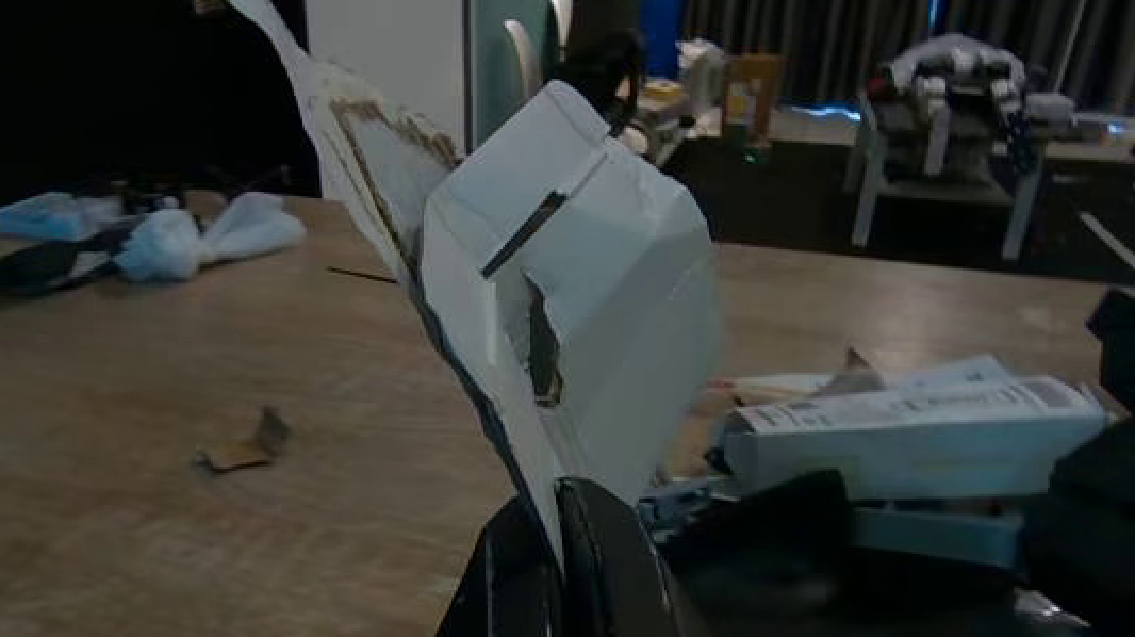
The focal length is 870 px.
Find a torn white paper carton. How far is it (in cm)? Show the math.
Position in the image: (989, 439)
Edge pixels: (727, 460), (1097, 431)
Apparent size = sqrt((1097 - 727)^2 + (460 - 431)^2) = 371 px
Physical size ≈ 11.3 cm
Depth = focal length * physical size / apparent size = 870 * 11.3 / 371 = 26.5 cm
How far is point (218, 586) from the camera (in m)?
0.278
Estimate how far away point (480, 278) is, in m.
0.122
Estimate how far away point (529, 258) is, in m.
0.145
